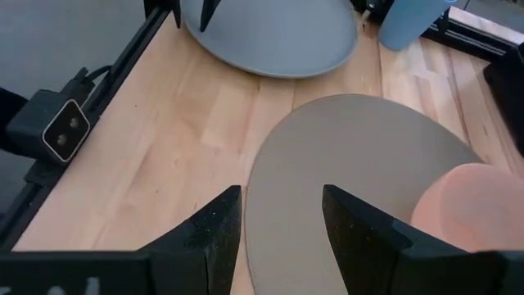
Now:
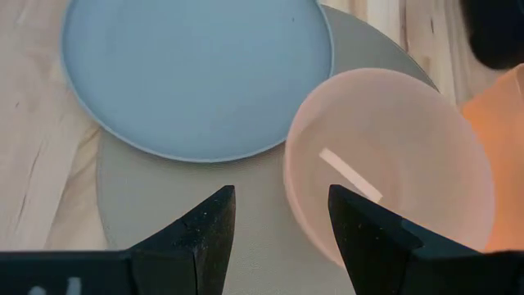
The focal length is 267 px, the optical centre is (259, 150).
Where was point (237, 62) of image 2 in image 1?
[350, 144]
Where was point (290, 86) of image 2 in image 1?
[392, 169]
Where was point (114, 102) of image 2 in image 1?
[260, 167]
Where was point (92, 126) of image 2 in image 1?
hidden
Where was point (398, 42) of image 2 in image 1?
[463, 139]
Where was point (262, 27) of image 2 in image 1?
[364, 118]
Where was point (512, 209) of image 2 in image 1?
out of view
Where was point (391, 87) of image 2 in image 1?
[491, 181]
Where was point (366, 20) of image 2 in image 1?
[437, 120]
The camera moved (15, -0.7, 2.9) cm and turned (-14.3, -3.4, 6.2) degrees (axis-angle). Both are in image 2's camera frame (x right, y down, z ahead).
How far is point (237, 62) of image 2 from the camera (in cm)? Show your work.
Same point in image 1: (350, 144)
Lens distortion: small
Without the rotation = (350, 144) rotated by (14.3, 3.4, -6.2) degrees = (367, 63)
Shift in x = 367 - 237 = 130 px
Pixels from centre = 367 - 259 = 108 px
Depth = (focal length · move right - pixels from centre · move ahead) / shift = (267 · 15 - 108 · 2.9) / 130 = (4005 - 313.2) / 130 = 3691.8 / 130 = 28.4 cm
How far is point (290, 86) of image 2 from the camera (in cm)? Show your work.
Same point in image 1: (392, 169)
Lens distortion: small
Without the rotation = (392, 169) rotated by (14.3, 3.4, -6.2) degrees = (413, 85)
Shift in x = 413 - 290 = 123 px
Pixels from centre = 413 - 259 = 154 px
Depth = (focal length · move right - pixels from centre · move ahead) / shift = (267 · 15 - 154 · 2.9) / 123 = (4005 - 446.6) / 123 = 3558.4 / 123 = 28.9 cm
